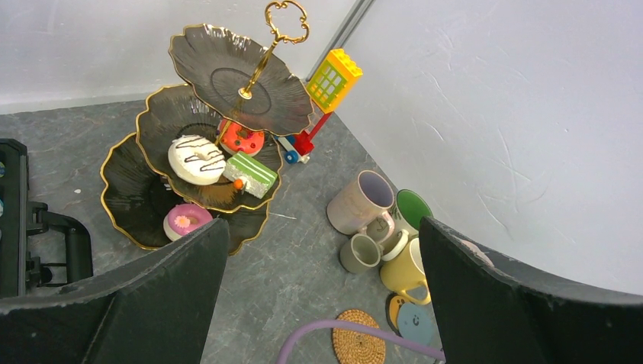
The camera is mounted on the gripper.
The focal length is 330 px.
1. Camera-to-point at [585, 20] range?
approximately 22.9 in
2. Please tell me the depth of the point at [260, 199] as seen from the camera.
approximately 17.7 in
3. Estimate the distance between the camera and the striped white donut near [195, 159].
approximately 15.6 in
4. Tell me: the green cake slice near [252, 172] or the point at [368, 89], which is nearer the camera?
the green cake slice near [252, 172]
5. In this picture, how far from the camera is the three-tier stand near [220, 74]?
approximately 15.1 in
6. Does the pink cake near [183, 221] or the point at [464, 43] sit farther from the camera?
the point at [464, 43]
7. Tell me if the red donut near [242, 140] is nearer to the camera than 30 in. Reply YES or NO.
YES
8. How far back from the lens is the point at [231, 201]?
approximately 16.5 in
